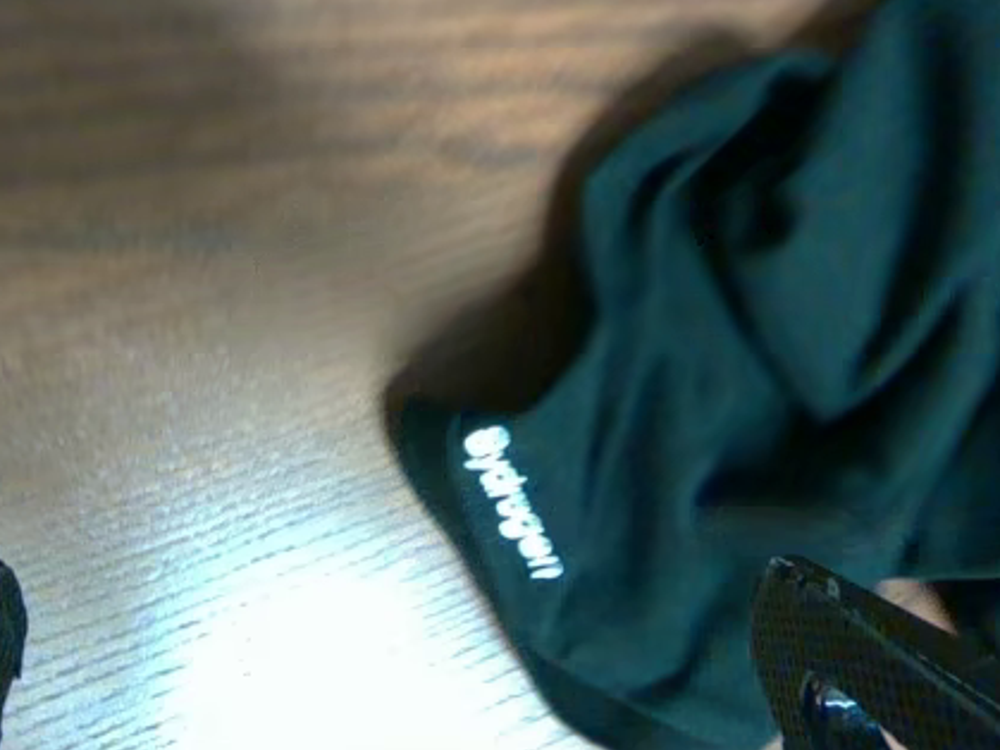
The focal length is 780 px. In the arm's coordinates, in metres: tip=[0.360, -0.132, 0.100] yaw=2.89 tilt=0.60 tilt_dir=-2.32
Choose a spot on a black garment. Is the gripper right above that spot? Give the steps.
Black garment: at (848, 397)
Going straight down, the gripper lands at: (249, 480)
Gap right in the picture ≈ 0.176 m
Gap up in the picture ≈ 0.022 m
Picture right, in the arm's axes = (cos(yaw), sin(yaw)) = (cos(2.89), sin(2.89)) = (-0.969, 0.249)
Picture up, in the arm's axes = (-sin(yaw), cos(yaw)) = (-0.249, -0.969)
Move = gap right * picture right + gap up * picture up = 0.176 * (-0.969, 0.249) + 0.022 * (-0.249, -0.969) = (-0.176, 0.023) m
Target = tip + move = (0.360, -0.132) + (-0.176, 0.023) = (0.184, -0.109) m
Distance to move = sqrt((-0.176)^2 + 0.023^2) = 0.177 m
Lined up (within 0.02 m)? 0.177 >= 0.02, so no
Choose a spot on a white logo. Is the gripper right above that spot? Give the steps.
White logo: at (488, 443)
Going straight down, the gripper lands at: (249, 480)
Gap right in the picture ≈ 0.057 m
Gap up in the picture ≈ 0.011 m
Picture right, in the arm's axes = (cos(yaw), sin(yaw)) = (cos(2.89), sin(2.89)) = (-0.969, 0.249)
Picture up, in the arm's axes = (-sin(yaw), cos(yaw)) = (-0.249, -0.969)
Move = gap right * picture right + gap up * picture up = 0.057 * (-0.969, 0.249) + 0.011 * (-0.249, -0.969) = (-0.058, 0.004) m
Target = tip + move = (0.360, -0.132) + (-0.058, 0.004) = (0.302, -0.128) m
Distance to move = sqrt((-0.058)^2 + 0.004^2) = 0.058 m
Lined up (within 0.02 m)? 0.058 >= 0.02, so no
